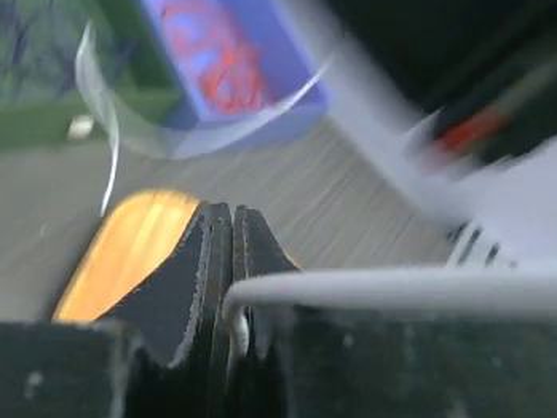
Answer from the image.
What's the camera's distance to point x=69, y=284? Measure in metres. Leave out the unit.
0.456
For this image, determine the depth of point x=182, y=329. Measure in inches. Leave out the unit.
3.0
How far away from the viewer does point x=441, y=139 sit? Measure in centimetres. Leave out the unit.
17.7
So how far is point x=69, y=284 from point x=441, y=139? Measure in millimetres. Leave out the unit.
350
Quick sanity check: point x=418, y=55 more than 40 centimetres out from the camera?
no
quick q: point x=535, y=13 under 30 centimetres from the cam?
yes
